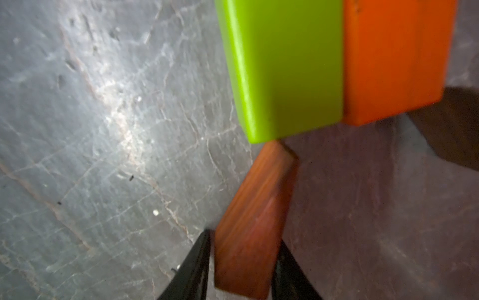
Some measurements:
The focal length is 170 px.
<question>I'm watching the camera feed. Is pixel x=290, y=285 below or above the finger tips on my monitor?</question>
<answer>Below.</answer>
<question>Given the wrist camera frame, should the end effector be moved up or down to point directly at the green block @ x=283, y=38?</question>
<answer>Up.</answer>
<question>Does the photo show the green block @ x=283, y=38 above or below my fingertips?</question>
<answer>Above.</answer>
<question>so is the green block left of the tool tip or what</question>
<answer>No.</answer>
